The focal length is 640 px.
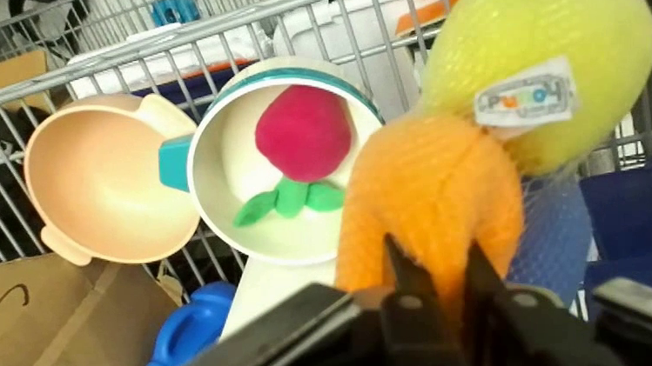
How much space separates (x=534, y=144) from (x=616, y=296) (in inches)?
2.37

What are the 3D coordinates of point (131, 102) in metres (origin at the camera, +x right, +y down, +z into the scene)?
(-0.119, -0.049, 0.394)

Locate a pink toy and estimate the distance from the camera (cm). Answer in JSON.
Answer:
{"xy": [304, 134], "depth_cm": 38.6}

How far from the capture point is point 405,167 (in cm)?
16.0

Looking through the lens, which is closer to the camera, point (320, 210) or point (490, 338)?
point (490, 338)

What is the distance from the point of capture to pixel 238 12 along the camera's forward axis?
1.400ft

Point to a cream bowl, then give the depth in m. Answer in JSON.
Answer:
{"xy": [222, 158], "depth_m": 0.419}

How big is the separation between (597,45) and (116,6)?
1124mm

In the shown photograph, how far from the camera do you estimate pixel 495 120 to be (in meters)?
0.17

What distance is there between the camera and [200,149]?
15.07 inches

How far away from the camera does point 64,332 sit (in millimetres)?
427

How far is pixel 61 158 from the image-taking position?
43.9cm

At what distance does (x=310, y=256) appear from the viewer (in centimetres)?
41.3

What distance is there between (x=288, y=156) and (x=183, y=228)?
0.10 m

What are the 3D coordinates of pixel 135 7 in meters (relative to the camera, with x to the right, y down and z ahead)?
(-0.332, -0.305, 1.125)

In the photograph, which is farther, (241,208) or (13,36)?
(13,36)

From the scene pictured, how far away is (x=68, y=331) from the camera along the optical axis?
1.408ft

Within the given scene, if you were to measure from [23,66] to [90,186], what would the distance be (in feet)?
1.87

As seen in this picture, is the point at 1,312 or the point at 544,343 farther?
the point at 1,312

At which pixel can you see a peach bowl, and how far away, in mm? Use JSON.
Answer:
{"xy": [113, 176], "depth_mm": 467}
